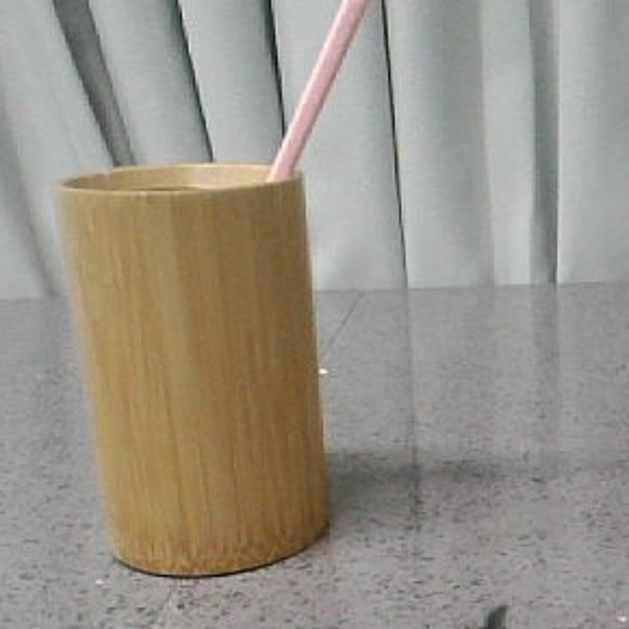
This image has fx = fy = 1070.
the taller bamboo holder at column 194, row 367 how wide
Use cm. 7.6
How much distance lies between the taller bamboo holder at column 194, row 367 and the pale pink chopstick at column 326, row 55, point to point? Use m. 0.110
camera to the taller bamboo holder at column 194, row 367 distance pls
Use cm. 34.1
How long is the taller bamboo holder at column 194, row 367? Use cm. 15.0
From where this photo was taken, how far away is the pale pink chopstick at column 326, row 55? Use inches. 13.7
